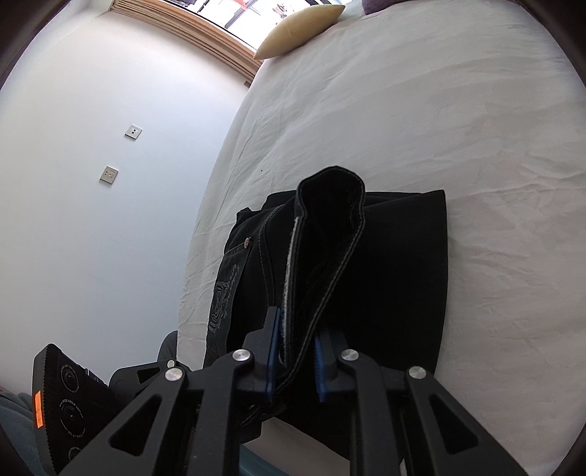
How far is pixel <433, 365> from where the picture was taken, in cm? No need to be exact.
roughly 12 cm

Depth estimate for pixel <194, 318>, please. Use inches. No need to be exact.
roughly 15 in

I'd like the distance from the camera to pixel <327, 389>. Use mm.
roughly 69 mm

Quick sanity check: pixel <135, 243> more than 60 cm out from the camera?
yes

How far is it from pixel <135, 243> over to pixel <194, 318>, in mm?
roughly 898 mm

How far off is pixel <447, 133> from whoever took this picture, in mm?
roughly 159 mm

